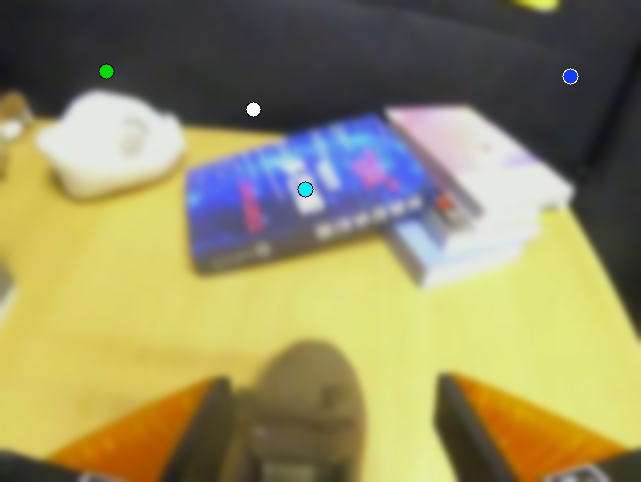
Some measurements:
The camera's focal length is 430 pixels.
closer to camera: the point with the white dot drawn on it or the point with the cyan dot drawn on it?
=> The point with the cyan dot drawn on it
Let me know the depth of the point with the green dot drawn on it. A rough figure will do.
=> 26 in
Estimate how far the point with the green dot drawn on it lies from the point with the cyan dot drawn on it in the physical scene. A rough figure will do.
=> 20 in
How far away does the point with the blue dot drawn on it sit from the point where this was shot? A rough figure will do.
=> 27 in
